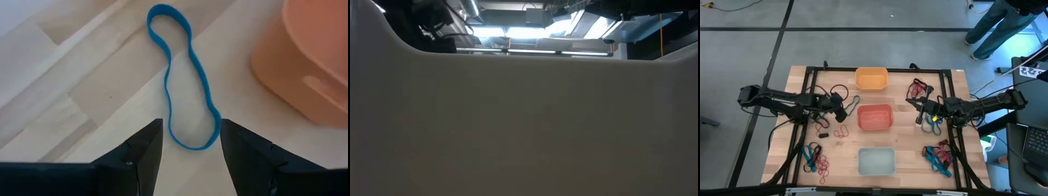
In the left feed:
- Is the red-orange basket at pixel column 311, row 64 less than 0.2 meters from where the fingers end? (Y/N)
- Y
